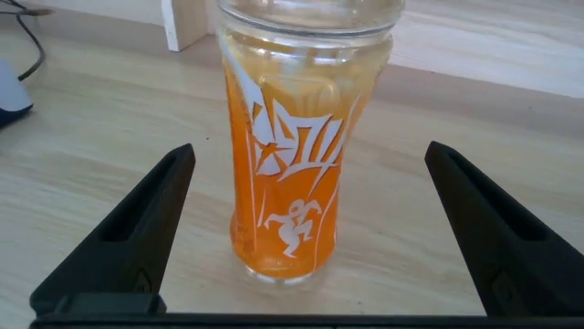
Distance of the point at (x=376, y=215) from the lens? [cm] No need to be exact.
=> about 27 centimeters
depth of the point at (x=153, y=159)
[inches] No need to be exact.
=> about 12 inches
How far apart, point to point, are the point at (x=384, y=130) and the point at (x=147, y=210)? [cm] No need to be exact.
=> about 34 centimeters
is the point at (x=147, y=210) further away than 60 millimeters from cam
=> yes
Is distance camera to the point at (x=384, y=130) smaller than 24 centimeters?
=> no
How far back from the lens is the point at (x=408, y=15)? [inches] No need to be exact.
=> about 19 inches
